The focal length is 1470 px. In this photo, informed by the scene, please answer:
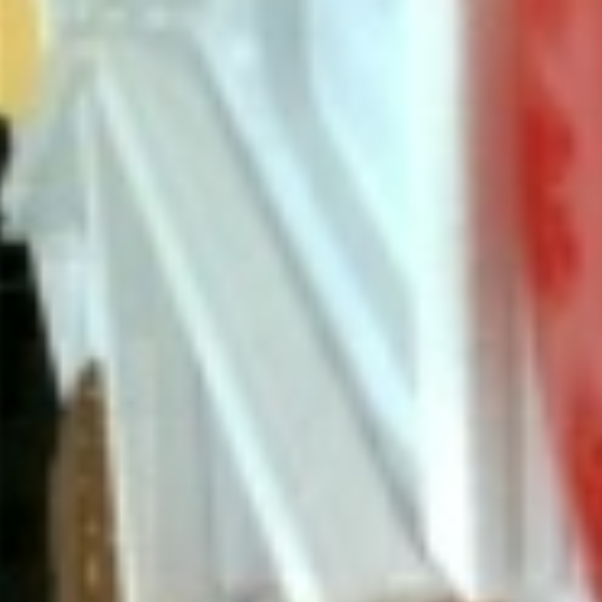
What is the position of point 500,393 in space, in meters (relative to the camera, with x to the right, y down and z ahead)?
(0.015, 0.007, 0.111)

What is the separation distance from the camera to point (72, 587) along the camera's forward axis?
10.93 inches

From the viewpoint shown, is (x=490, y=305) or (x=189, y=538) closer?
(x=490, y=305)

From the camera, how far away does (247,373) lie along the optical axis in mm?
136

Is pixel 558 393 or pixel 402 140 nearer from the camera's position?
pixel 558 393

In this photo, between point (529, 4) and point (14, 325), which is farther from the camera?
point (14, 325)

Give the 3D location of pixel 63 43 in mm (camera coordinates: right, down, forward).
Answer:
(-30, -33, 188)

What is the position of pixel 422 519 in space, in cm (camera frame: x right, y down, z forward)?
(1.0, 1.9, 12.5)

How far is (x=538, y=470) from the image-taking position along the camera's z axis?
0.371ft

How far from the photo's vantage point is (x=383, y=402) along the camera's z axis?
133mm

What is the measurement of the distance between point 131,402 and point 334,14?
0.063 metres

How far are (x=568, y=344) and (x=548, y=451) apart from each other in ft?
0.071

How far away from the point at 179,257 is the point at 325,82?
2.5 cm

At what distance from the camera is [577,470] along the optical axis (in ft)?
0.305

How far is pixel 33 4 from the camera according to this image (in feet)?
0.864

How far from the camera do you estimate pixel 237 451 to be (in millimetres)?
135

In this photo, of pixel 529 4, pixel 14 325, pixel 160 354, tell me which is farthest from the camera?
pixel 14 325

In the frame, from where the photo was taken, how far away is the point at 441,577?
0.124 m

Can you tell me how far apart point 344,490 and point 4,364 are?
585mm

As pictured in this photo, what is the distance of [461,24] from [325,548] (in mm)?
46

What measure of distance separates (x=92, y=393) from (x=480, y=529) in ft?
0.528

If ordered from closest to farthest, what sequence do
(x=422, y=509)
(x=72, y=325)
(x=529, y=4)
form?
(x=529, y=4), (x=422, y=509), (x=72, y=325)

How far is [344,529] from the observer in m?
0.125
